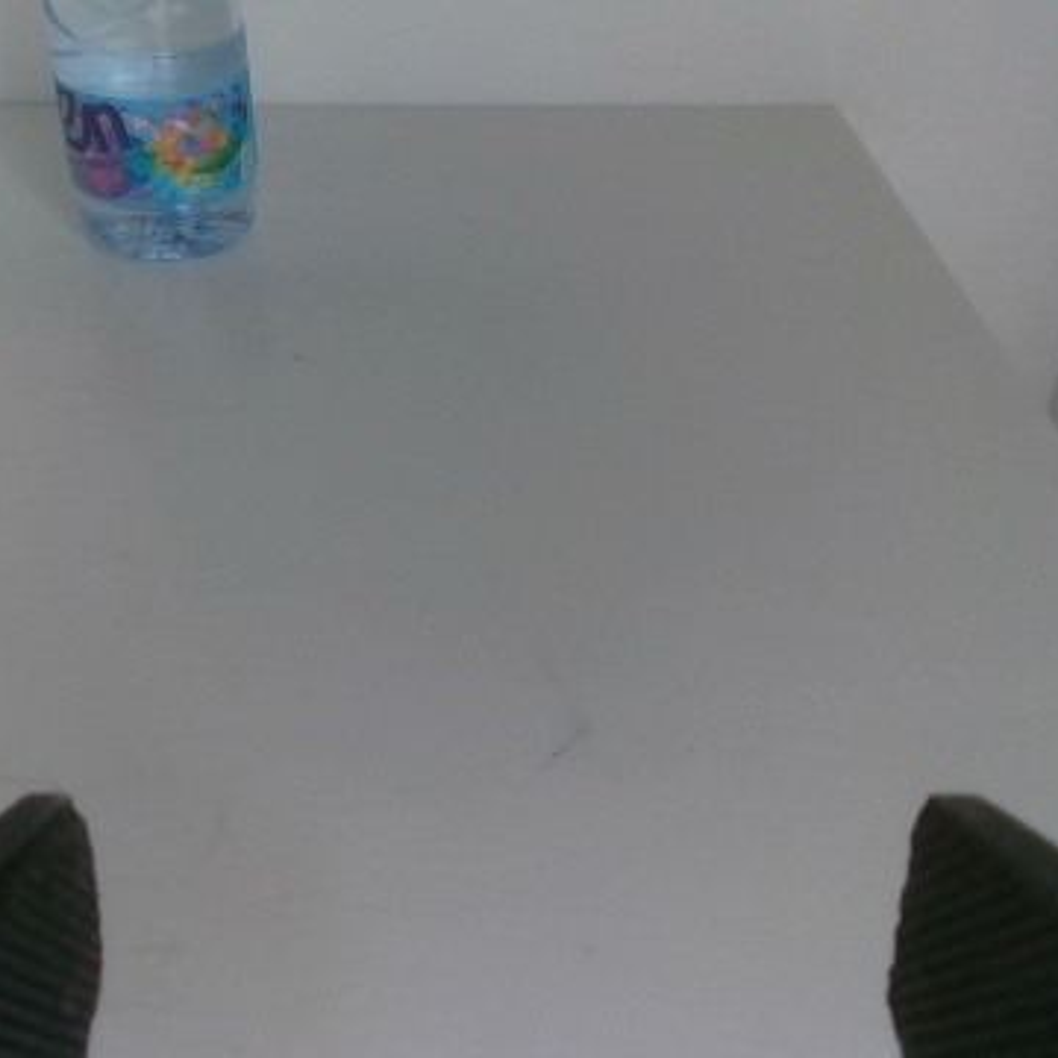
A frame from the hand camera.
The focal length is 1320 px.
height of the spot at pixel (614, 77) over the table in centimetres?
1.7 centimeters

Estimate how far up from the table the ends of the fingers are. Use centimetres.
12.2 centimeters

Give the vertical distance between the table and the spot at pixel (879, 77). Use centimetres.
1.8 centimeters

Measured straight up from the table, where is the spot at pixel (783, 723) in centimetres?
0.0 centimeters

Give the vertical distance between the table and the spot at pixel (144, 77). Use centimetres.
6.8 centimeters

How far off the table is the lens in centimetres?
22.0 centimeters

